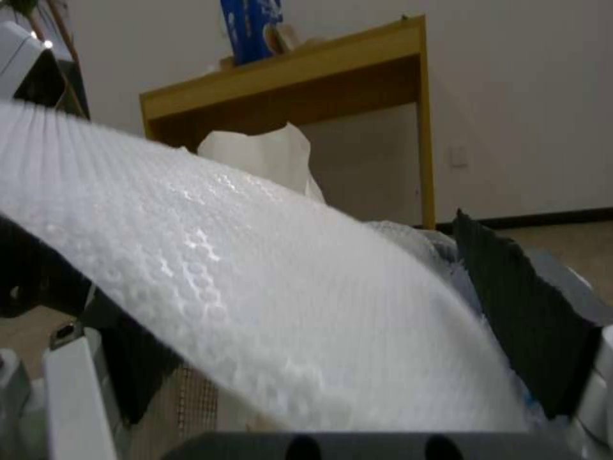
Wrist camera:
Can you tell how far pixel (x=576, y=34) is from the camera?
About 1.448 m from the camera.

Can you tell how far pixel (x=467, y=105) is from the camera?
About 1.614 m from the camera.

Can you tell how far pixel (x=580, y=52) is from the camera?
About 1.458 m from the camera.

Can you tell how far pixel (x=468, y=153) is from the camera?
About 1.654 m from the camera.

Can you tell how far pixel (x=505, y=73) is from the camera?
About 1.545 m from the camera.

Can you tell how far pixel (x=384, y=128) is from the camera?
About 1.684 m from the camera.

